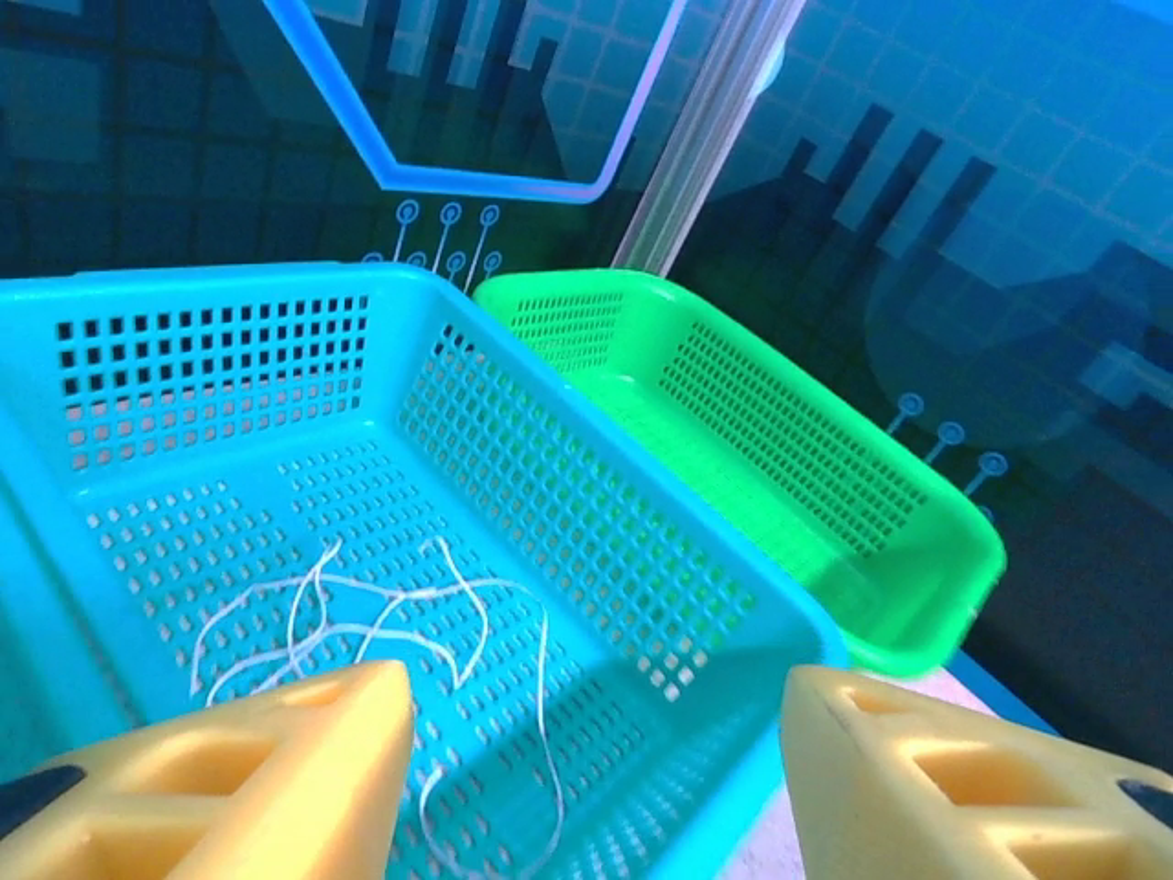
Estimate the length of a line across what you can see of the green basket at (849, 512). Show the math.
True size ≈ 37.5 cm
Edges: (586, 269), (965, 631)
Apparent size = sqrt((965 - 586)^2 + (631 - 269)^2) = 524 px
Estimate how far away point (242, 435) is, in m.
0.408
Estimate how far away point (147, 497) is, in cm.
36.6
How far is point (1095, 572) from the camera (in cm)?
50.3
